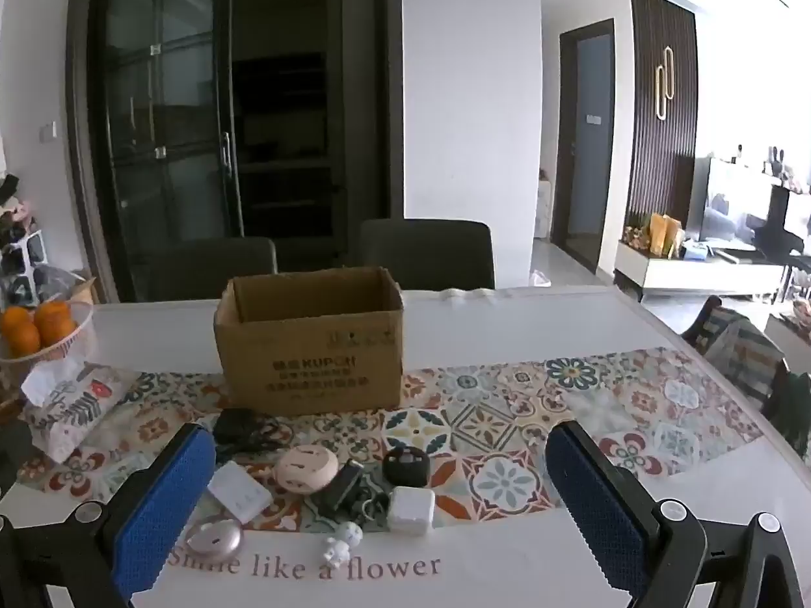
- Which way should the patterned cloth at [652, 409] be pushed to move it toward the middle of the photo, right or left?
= left
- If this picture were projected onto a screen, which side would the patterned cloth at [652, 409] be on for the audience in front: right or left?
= right
